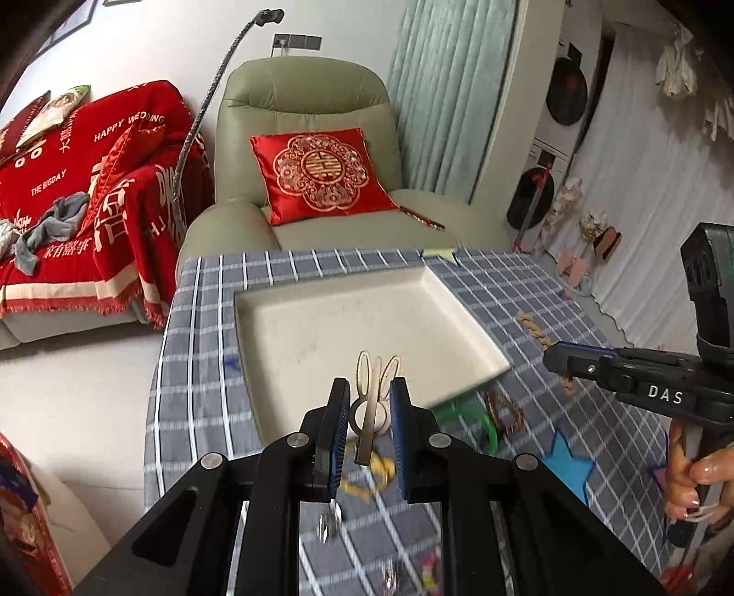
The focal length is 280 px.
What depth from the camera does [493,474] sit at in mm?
62

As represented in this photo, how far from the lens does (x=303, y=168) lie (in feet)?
2.56

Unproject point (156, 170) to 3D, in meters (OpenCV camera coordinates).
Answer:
(-0.671, -0.447, 0.612)

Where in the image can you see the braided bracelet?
(535, 328)

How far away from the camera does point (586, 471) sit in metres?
0.24

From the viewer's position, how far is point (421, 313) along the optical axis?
0.40m

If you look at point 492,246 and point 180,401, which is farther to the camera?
point 492,246

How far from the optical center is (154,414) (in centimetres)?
21.5

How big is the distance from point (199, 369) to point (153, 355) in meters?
0.84

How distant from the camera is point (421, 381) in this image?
1.025ft

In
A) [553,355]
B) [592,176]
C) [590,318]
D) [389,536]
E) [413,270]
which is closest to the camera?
[553,355]

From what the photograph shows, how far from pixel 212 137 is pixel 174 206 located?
84.5 cm

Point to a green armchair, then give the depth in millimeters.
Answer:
(306, 88), 819 millimeters

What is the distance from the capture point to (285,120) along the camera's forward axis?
0.85 metres

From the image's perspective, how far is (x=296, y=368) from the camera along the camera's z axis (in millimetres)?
296

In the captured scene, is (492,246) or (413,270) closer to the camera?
(413,270)

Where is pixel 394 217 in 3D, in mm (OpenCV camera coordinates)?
(74, -298, 842)

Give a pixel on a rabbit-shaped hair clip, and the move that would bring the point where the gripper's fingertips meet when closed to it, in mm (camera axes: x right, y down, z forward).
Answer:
[373, 404], offset (1, 7, -4)

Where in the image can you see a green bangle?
(473,416)

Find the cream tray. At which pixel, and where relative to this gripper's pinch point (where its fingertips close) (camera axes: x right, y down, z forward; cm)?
(321, 330), offset (-5.9, -1.4, 21.1)

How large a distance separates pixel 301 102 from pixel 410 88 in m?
0.59

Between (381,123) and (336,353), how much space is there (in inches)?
43.48
